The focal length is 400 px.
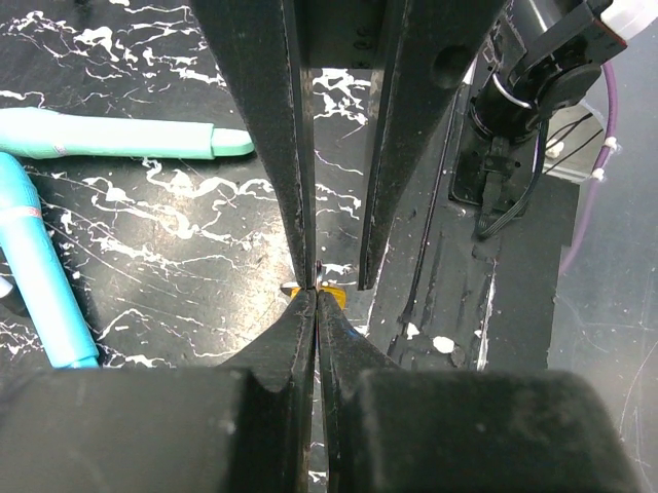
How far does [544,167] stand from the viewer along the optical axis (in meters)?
0.381

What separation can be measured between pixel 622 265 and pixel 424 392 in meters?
0.413

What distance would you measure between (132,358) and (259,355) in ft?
0.967

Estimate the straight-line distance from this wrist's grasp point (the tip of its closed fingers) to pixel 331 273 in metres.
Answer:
0.203

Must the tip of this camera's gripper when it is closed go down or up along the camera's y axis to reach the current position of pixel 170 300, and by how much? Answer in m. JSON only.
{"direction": "down", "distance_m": 0.025}

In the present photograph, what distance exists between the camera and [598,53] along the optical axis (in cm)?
26.7

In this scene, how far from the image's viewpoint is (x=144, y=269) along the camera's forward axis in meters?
0.353

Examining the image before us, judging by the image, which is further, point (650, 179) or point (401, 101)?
point (650, 179)

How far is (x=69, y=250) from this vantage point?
358 millimetres

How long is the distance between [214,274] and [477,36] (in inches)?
12.07

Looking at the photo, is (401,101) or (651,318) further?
(651,318)

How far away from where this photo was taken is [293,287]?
0.347 m

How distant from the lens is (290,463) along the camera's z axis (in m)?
0.062

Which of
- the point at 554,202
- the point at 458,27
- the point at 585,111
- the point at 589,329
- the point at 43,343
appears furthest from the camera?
the point at 585,111

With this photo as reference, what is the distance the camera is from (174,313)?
34.2 centimetres

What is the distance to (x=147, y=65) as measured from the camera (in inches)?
16.25

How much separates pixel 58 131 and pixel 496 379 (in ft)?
1.367

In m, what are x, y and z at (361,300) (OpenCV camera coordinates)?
(0.034, 0.043, 0.346)

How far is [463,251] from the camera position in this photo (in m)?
0.360

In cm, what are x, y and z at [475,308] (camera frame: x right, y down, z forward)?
(13.2, 5.1, 34.5)

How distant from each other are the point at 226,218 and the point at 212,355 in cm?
12.1

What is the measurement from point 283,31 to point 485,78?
0.386 meters

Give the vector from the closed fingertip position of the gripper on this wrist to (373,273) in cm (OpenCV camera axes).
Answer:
(1.9, -1.0, -1.6)

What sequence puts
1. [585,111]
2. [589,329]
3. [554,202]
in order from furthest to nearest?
[585,111] → [554,202] → [589,329]

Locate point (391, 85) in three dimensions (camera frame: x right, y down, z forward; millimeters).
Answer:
(15, -36, 88)

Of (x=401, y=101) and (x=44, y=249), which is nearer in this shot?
(x=401, y=101)

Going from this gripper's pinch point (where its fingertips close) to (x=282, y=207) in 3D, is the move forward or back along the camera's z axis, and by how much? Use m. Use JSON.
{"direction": "back", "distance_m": 0.035}
